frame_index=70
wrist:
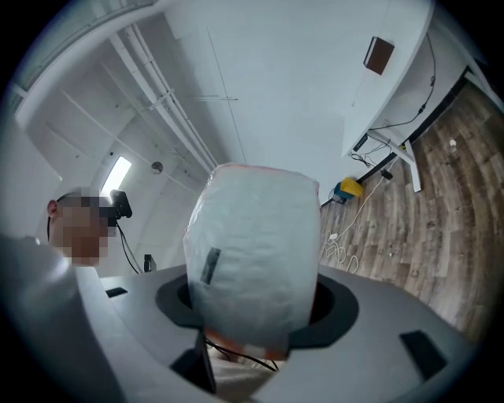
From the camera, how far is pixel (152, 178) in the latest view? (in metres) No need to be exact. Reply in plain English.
Measured from the camera, pixel (152, 178) in the latest view is 2.2 metres away.
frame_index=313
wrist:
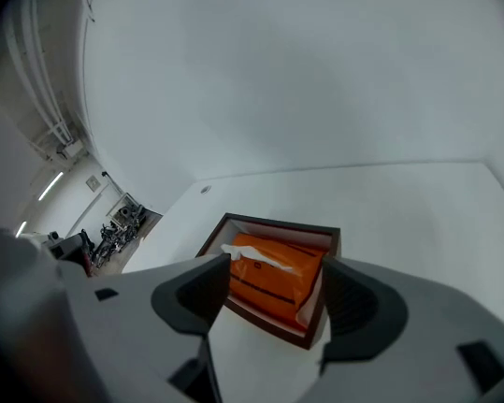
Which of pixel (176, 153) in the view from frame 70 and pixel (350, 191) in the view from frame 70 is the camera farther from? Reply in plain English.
Comparing pixel (176, 153) in the view from frame 70 with pixel (350, 191) in the view from frame 70, the object at greater depth is pixel (176, 153) in the view from frame 70.
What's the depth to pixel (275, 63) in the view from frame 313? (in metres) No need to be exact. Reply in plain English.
The z-distance from the camera to pixel (275, 63) in the view from frame 313 is 0.2 metres.
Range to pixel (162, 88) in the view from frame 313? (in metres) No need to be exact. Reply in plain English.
Looking through the camera, pixel (162, 88) in the view from frame 313 is about 0.4 metres away.
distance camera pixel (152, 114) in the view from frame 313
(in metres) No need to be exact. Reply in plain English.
Pixel (152, 114) in the view from frame 313 lies at roughly 0.6 metres from the camera.
